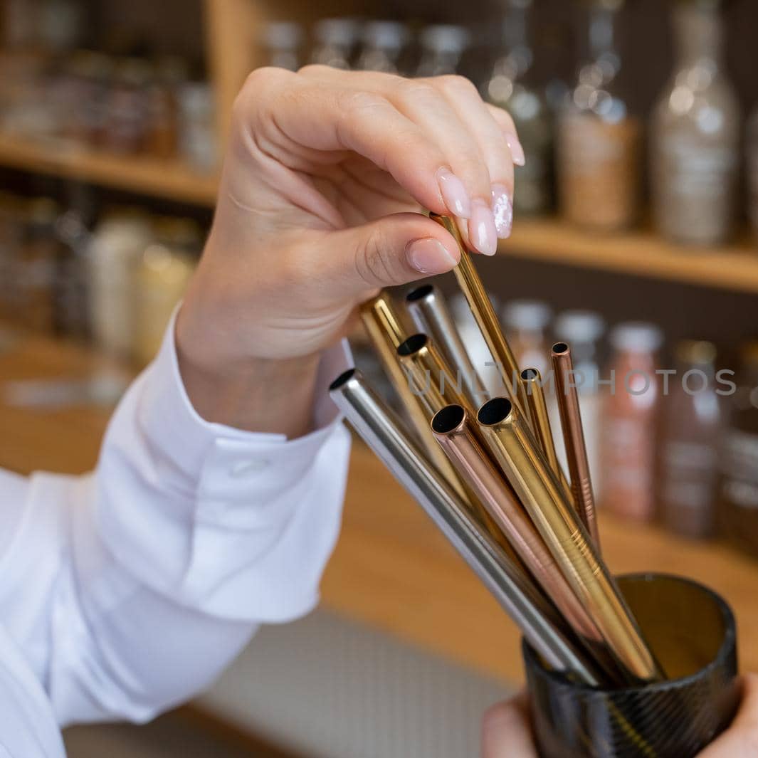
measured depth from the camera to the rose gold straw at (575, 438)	23.0 inches.
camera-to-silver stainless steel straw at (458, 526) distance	22.6 inches.
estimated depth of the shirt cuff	28.9 inches.
